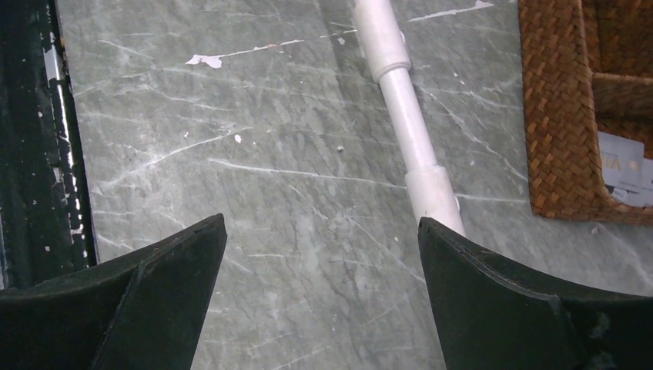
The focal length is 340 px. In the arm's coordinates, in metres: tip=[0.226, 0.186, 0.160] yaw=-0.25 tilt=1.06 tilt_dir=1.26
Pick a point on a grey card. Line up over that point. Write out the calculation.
Grey card: at (622, 150)
Where the gripper would land: (309, 236)
Gap right in the image ≈ 0.320 m
Gap up in the image ≈ 0.088 m
Image right, in the arm's axes = (cos(yaw), sin(yaw)) = (cos(-0.25), sin(-0.25)) = (0.969, -0.247)
Image up, in the arm's axes = (-sin(yaw), cos(yaw)) = (0.247, 0.969)
Move = gap right * image right + gap up * image up = 0.320 * (0.969, -0.247) + 0.088 * (0.247, 0.969) = (0.332, 0.006) m
Target = tip + move = (0.226, 0.186) + (0.332, 0.006) = (0.558, 0.192) m
Distance to move = sqrt(0.332^2 + 0.006^2) = 0.332 m
Lined up before the move (within 0.02 m)? 0.332 >= 0.02, so no
